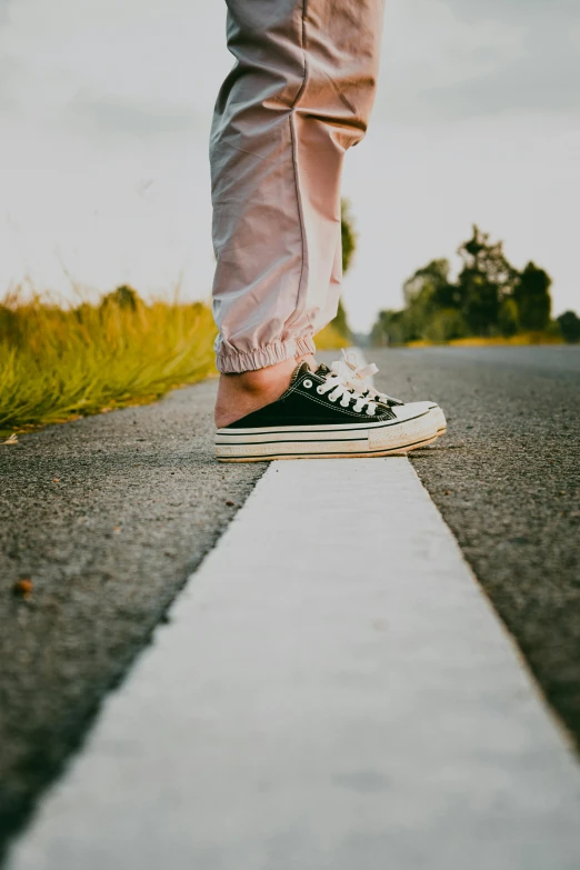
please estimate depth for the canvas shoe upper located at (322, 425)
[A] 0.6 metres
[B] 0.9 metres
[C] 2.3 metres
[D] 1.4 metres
[D]

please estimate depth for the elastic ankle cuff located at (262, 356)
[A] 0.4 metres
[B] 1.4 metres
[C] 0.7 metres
[B]

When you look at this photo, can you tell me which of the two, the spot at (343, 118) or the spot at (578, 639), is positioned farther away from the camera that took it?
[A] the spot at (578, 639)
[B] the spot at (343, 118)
[B]

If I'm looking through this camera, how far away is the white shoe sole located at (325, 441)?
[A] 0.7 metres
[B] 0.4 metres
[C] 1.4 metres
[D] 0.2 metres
[C]

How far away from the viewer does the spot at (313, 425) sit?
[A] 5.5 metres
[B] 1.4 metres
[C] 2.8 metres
[B]

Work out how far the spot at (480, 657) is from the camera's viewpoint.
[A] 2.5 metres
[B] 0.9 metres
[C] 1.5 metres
[B]

